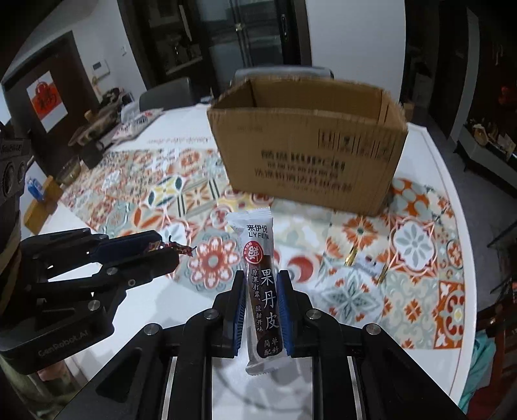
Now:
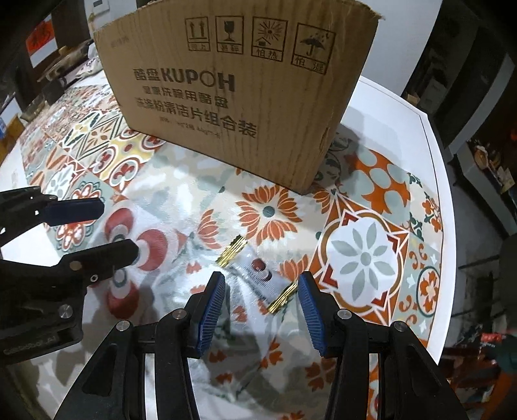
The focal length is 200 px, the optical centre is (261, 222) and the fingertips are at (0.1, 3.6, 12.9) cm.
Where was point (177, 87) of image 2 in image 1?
[302, 166]
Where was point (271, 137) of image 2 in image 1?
[360, 191]
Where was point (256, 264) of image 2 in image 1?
[366, 258]
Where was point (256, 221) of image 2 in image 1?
[356, 237]
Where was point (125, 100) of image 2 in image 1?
[238, 169]
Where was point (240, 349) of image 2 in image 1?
[370, 308]
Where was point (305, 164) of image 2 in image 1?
[377, 201]
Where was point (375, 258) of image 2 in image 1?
[419, 242]
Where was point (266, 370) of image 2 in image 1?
[386, 316]
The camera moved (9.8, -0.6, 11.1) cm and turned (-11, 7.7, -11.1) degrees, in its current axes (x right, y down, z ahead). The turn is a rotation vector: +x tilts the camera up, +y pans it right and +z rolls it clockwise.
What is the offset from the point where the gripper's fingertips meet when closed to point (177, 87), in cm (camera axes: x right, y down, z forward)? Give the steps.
Same point in image 1: (302, 166)
Lens distortion: too large to triangulate
Estimated depth ≈ 11.1 cm
Right of the camera ≈ -6.1 cm
Down from the camera ≈ -9.8 cm
From the fingertips = (right, down, depth) - fingertips = (-6.1, -9.8, 11.1) - (0.1, 3.6, 12.9) = (-6.2, -13.4, -1.8) cm
Between the fingers? no
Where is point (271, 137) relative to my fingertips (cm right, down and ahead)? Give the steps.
Same point in image 1: (360, 191)
Lens distortion: too large to triangulate
Estimated depth ≈ 12.4 cm
Right of the camera ≈ 0.7 cm
Down from the camera ≈ -5.7 cm
From the fingertips = (right, down, depth) - fingertips = (0.7, -5.7, 12.4) - (0.1, 3.6, 12.9) = (0.6, -9.3, -0.5) cm
Between the fingers? no
